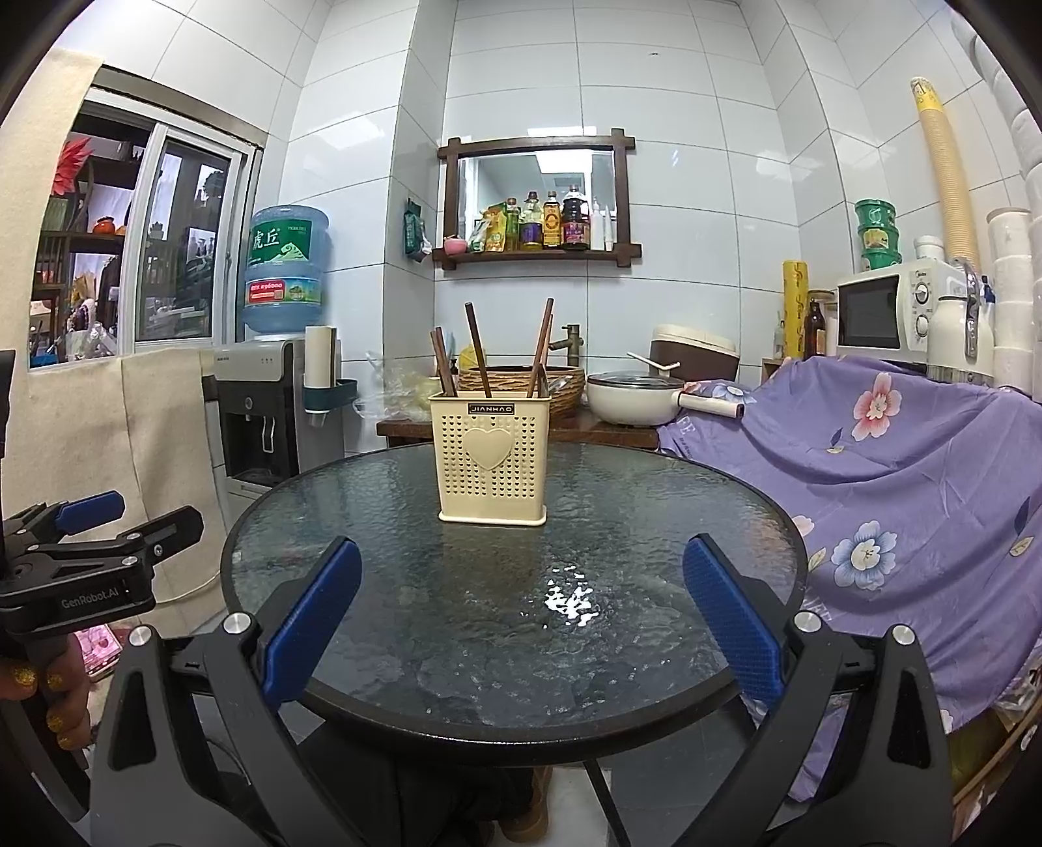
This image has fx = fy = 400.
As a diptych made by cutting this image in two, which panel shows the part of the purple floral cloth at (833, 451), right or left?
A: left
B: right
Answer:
B
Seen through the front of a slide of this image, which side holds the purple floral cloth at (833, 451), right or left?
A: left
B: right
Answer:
B
